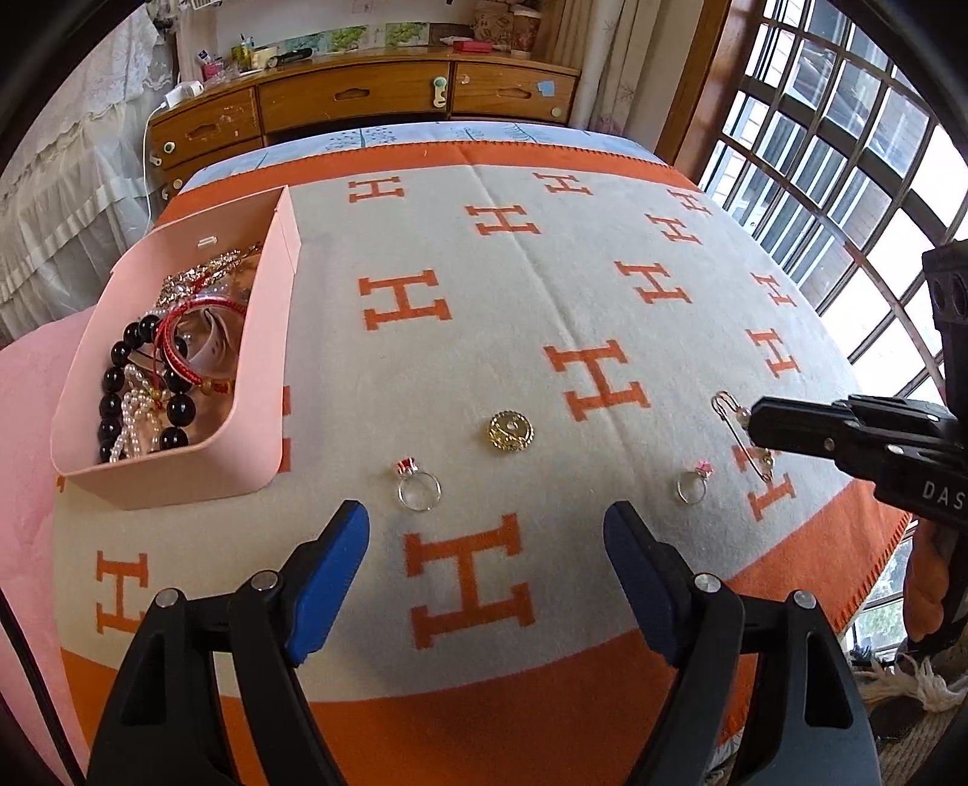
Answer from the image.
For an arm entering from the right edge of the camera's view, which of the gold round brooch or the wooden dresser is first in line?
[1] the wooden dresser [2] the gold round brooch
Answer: 2
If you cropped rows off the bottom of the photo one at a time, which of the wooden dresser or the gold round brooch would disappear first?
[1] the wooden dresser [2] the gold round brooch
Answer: 2
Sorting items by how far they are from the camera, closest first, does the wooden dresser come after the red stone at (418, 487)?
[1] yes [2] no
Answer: 1
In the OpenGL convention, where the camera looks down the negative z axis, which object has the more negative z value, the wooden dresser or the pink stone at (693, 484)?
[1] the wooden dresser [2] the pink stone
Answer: 1
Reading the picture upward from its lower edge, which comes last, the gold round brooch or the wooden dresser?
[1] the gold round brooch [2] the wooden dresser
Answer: 2
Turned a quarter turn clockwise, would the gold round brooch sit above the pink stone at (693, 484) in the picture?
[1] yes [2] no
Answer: 1
